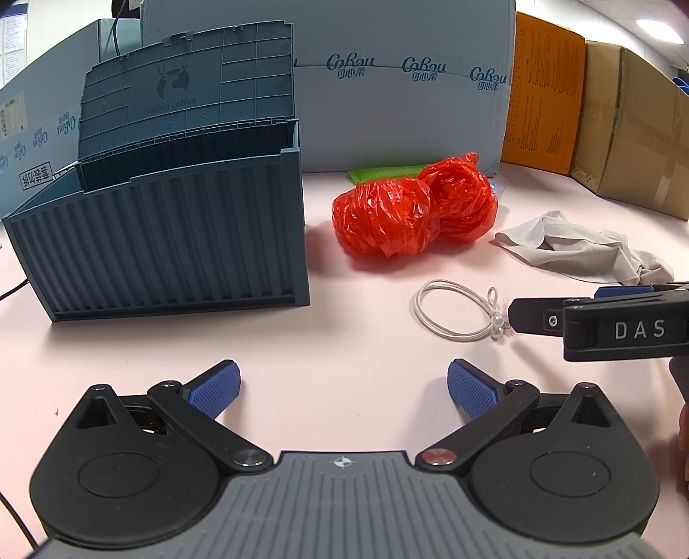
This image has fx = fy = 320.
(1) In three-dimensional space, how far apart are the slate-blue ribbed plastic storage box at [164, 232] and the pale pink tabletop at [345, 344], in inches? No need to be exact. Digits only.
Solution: 5
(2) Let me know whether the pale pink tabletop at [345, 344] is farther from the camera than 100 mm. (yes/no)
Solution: Yes
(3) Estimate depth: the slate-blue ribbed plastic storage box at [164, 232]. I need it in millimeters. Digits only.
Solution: 153
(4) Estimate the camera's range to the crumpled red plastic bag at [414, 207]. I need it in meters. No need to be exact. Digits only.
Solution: 0.21
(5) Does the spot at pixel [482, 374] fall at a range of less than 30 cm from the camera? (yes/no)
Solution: Yes
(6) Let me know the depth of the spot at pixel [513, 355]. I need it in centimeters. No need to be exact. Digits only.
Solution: 16
